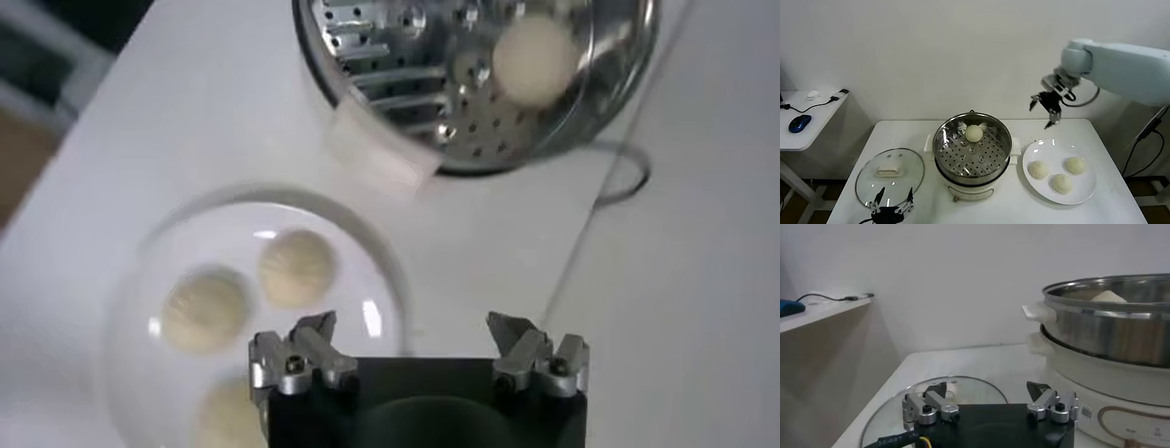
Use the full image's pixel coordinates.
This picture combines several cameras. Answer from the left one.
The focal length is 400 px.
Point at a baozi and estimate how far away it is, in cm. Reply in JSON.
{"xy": [296, 268], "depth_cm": 41.3}
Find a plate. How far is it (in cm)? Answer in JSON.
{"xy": [245, 224], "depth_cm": 41.0}
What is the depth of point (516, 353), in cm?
16.2
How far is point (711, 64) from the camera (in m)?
0.481
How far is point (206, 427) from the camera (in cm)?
38.9
